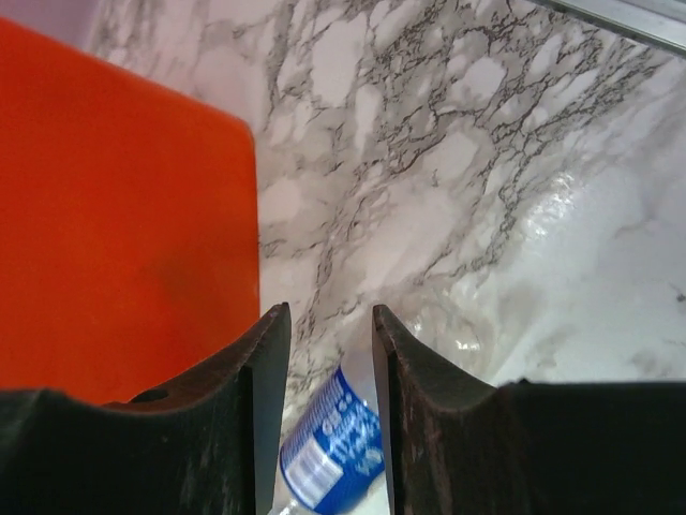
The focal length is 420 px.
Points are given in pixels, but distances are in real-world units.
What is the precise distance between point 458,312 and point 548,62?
0.140 metres

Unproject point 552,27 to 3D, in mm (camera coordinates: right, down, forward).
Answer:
(105, -119, 212)

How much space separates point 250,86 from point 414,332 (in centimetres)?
21.5

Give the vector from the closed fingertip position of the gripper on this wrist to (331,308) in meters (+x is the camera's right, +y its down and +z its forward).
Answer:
(-0.004, 0.013, 0.135)

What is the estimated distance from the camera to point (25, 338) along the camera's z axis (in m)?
0.177

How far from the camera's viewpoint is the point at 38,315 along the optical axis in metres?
0.182

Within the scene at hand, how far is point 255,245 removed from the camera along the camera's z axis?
0.310 metres

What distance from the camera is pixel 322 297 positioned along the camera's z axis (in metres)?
0.288

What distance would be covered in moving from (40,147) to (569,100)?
251 millimetres

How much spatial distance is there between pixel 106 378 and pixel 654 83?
299mm

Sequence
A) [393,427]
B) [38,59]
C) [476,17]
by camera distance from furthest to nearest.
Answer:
[476,17] > [38,59] > [393,427]

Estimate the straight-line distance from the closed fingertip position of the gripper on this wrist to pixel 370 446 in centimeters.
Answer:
9.8

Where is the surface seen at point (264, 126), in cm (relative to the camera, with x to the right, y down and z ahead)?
(-6.0, -9.8, 30.7)

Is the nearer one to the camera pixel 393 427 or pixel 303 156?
pixel 393 427

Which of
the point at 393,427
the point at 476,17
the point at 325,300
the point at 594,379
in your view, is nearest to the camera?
the point at 393,427

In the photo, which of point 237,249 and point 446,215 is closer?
point 446,215

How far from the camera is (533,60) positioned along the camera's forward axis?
217 millimetres

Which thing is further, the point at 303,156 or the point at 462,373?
the point at 303,156

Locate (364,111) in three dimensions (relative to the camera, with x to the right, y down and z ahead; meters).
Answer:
(0.012, -0.095, 0.266)

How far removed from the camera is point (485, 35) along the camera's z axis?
0.228 m

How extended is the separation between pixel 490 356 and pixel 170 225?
0.647 feet

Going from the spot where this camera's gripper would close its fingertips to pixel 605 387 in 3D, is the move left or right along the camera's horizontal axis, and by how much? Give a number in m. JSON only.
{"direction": "right", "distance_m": 0.027}

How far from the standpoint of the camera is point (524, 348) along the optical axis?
0.736ft

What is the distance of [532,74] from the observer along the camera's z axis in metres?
0.217

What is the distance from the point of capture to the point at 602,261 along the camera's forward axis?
0.205 metres

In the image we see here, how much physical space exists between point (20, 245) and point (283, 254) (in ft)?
0.516

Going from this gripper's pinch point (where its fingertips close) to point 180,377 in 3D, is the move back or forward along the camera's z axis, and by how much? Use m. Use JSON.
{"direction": "back", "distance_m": 0.061}
